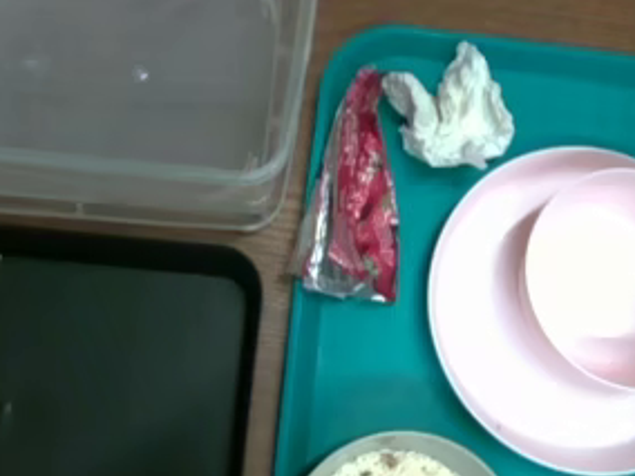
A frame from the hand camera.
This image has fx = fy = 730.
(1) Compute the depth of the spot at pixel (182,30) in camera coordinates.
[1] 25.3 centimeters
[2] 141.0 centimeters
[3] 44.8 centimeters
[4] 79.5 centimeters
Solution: [3] 44.8 centimeters
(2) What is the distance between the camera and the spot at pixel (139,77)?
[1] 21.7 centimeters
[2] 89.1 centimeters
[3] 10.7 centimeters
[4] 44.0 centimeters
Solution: [4] 44.0 centimeters
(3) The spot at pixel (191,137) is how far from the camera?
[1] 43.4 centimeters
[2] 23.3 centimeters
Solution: [1] 43.4 centimeters
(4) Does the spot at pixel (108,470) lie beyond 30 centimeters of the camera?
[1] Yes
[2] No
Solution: [1] Yes
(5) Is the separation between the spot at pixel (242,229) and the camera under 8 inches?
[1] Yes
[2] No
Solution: [2] No
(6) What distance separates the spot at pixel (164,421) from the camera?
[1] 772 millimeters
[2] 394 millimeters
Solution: [2] 394 millimeters
